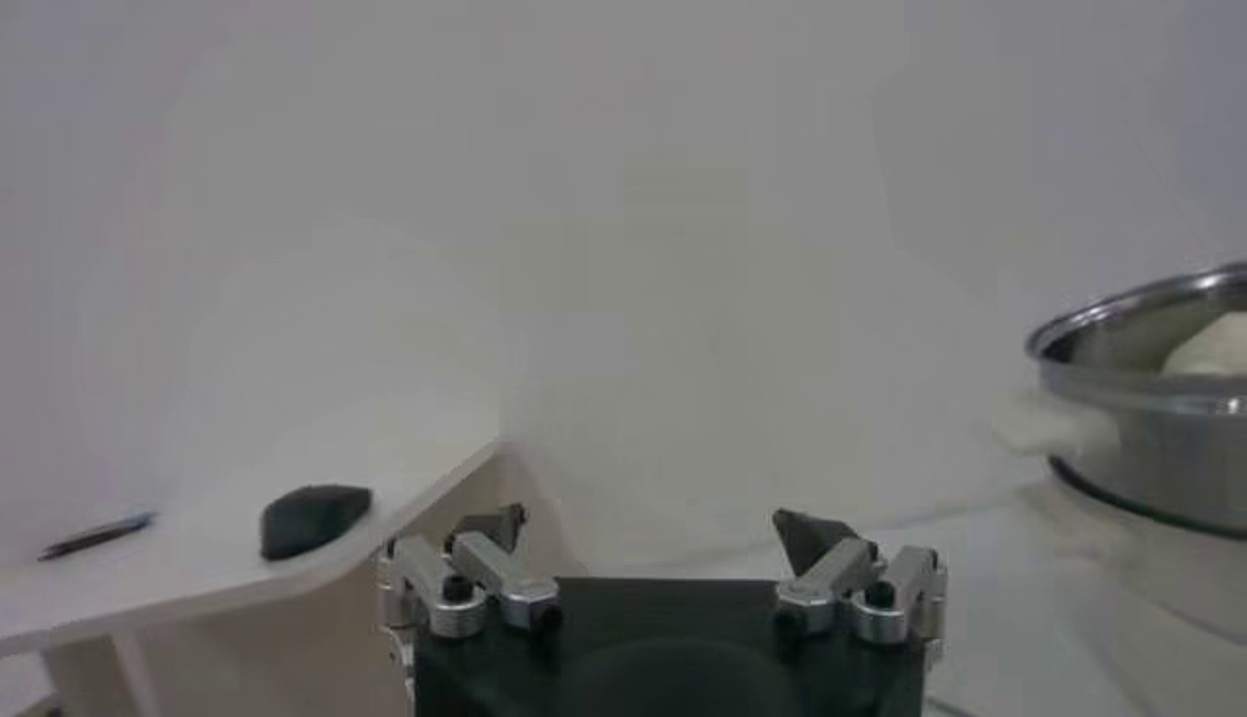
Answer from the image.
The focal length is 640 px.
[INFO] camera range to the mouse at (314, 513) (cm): 48.0
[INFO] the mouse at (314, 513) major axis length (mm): 86
